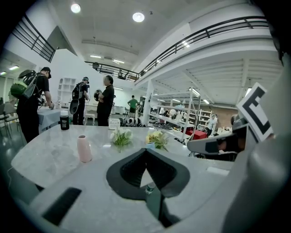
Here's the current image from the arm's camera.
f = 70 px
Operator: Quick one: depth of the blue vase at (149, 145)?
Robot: About 30.4 cm from the camera.
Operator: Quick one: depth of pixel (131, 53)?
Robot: About 466.6 cm from the camera.
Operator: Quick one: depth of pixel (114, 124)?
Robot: About 67.8 cm from the camera.
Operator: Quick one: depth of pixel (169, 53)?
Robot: About 224.5 cm from the camera.
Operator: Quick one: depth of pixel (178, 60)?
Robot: About 166.2 cm from the camera.
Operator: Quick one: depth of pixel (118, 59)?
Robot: About 457.6 cm from the camera.
